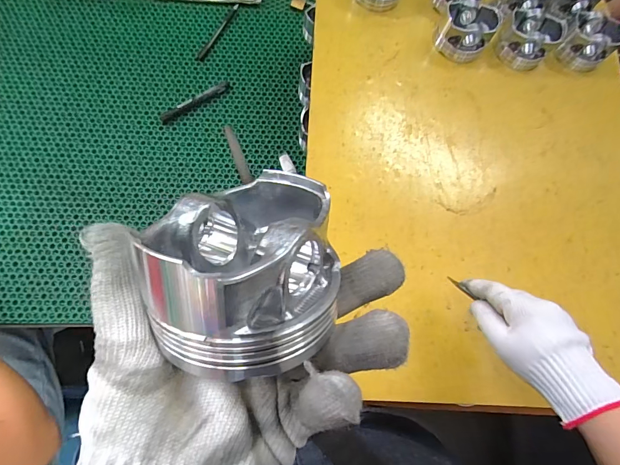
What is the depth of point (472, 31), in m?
0.515
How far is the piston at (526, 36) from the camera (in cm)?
55.1
